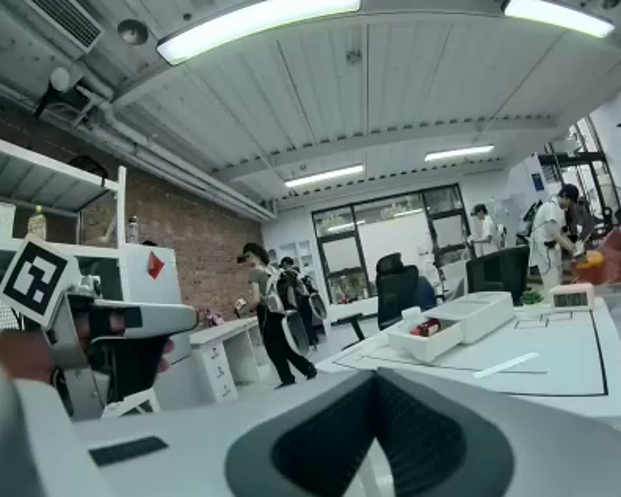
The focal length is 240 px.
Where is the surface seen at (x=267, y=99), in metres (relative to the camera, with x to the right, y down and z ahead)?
(-0.495, -1.486, 2.231)

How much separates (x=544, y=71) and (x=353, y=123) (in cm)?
248.1

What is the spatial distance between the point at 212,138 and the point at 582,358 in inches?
134.20

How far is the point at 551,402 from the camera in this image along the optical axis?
20.1cm

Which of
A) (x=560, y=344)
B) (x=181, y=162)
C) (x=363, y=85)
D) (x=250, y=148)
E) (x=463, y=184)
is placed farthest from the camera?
(x=463, y=184)

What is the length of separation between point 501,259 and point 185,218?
3.395 metres

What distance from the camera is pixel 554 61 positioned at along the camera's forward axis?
1284mm

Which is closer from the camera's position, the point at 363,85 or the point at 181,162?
the point at 363,85

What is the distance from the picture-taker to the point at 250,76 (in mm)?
1885

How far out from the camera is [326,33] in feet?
4.925

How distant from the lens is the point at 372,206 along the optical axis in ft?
13.856

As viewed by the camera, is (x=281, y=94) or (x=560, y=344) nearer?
(x=560, y=344)

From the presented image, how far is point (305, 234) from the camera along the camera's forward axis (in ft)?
15.005

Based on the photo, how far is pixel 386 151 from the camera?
11.503ft

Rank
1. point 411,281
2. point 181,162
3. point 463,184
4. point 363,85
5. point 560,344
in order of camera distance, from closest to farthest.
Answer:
1. point 560,344
2. point 411,281
3. point 363,85
4. point 181,162
5. point 463,184

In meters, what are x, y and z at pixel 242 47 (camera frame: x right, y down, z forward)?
(-0.619, -1.538, 1.570)

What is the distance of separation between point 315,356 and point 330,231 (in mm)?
2230

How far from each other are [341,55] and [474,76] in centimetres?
152.5

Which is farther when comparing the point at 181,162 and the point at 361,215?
the point at 361,215

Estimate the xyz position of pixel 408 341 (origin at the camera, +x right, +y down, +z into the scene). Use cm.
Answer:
(25.4, 25.4, 57.3)

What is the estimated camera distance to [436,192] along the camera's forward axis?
3916 millimetres

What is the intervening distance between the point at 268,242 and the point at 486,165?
15.190 ft

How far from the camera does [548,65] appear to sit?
1363 mm
